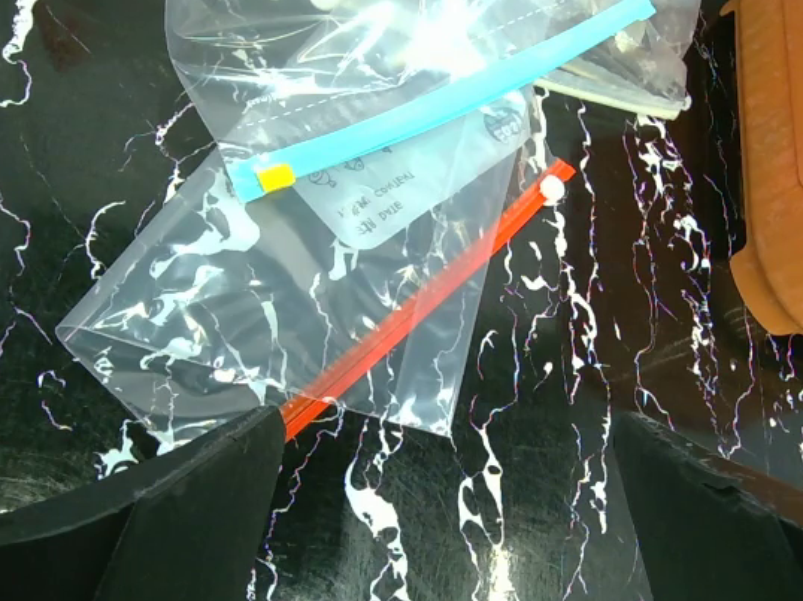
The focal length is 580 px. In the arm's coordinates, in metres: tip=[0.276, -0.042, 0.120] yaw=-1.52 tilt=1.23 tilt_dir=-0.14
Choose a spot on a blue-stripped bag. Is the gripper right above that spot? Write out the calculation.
Blue-stripped bag: pixel (424, 100)
Where the gripper would land: (324, 470)
Gap right in the image ≈ 0.025 m
Gap up in the image ≈ 0.176 m
Image right, in the arm's axes = (cos(yaw), sin(yaw)) = (cos(-1.52), sin(-1.52)) = (0.051, -0.999)
Image up, in the arm's axes = (-sin(yaw), cos(yaw)) = (0.999, 0.051)
Move = gap right × image right + gap up × image up = 0.025 × (0.051, -0.999) + 0.176 × (0.999, 0.051) = (0.177, -0.016) m
Goal = tip + move = (0.276, -0.042) + (0.177, -0.016) = (0.453, -0.058) m
Length of the move = √(0.177² + (-0.016)²) = 0.178 m
Lined up (within 0.02 m)? 0.178 ≥ 0.02, so no
